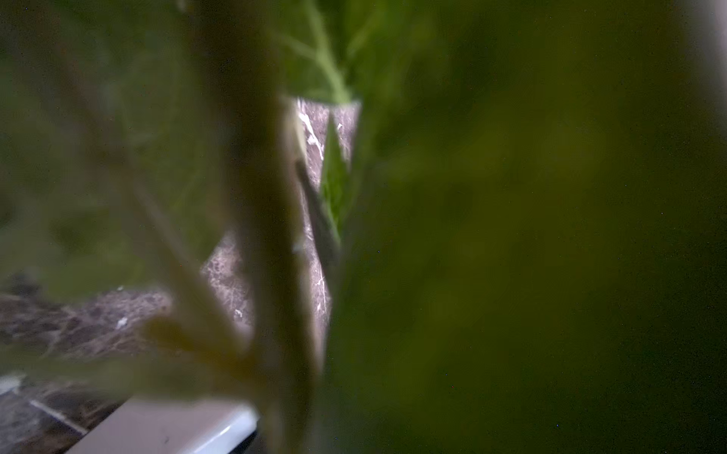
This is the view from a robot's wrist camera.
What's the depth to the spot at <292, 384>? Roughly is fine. Roughly 89 mm
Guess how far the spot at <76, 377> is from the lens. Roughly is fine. Roughly 86 mm
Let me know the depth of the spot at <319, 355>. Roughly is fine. Roughly 93 mm
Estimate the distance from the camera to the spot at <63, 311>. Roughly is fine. Roughly 82 mm
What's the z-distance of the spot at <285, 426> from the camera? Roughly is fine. Roughly 64 mm
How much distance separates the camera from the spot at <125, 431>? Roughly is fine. Roughly 102 mm
